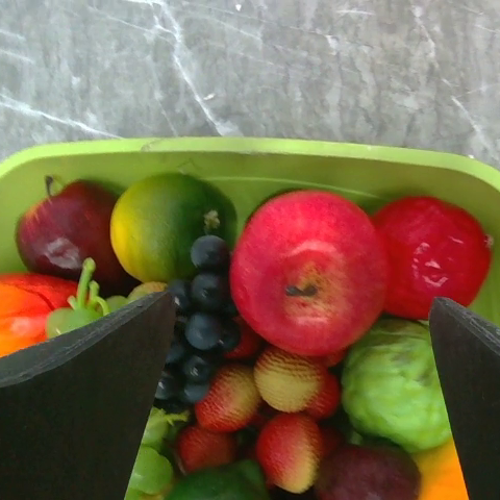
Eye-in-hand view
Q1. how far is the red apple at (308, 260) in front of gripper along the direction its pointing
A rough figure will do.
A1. 4 cm

